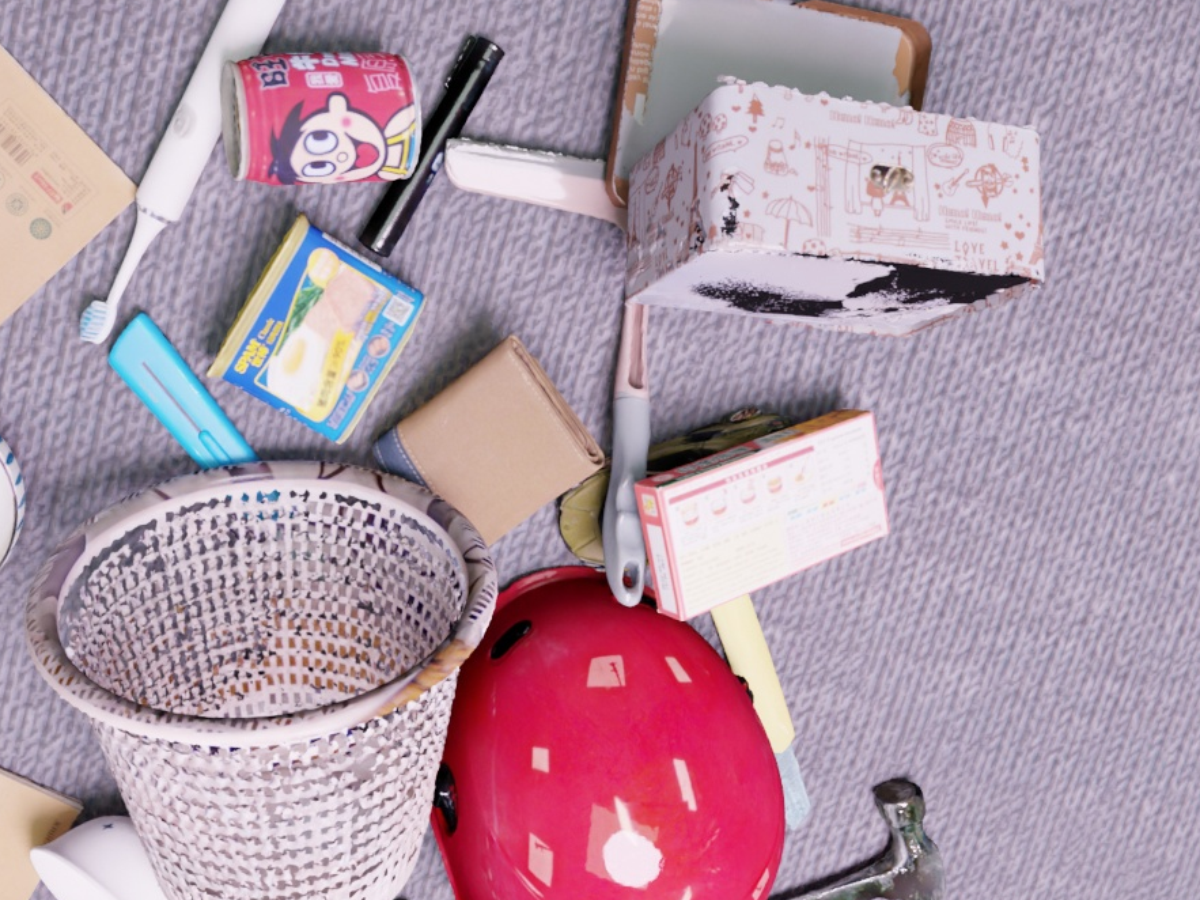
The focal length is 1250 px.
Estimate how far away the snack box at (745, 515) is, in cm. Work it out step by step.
Endpoints: (647, 557), (881, 472)
True span: about 14.1 cm
Apparent span = sqrt((881 - 647)^2 + (557 - 472)^2) = 249 px
Depth = focal length * true span / apparent span = 1250 * 14.1 / 249 = 70.8 cm
